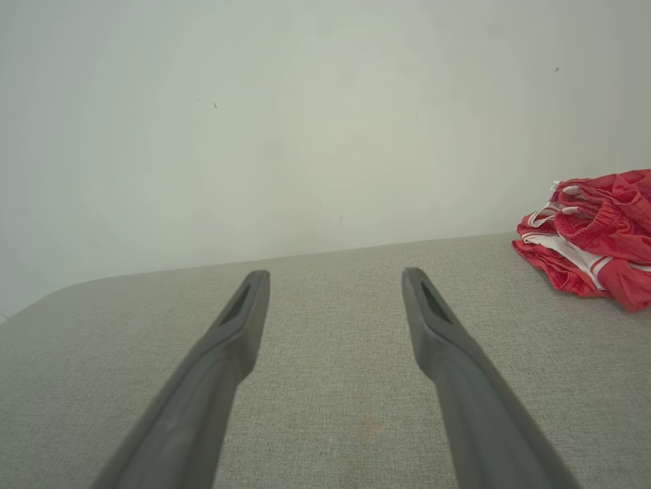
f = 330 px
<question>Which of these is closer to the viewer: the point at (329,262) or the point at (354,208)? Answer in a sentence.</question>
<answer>That's the point at (329,262).</answer>
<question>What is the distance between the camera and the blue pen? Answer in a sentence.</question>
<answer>I can't spot any blue pen.</answer>
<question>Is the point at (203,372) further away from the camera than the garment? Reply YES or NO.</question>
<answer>NO</answer>
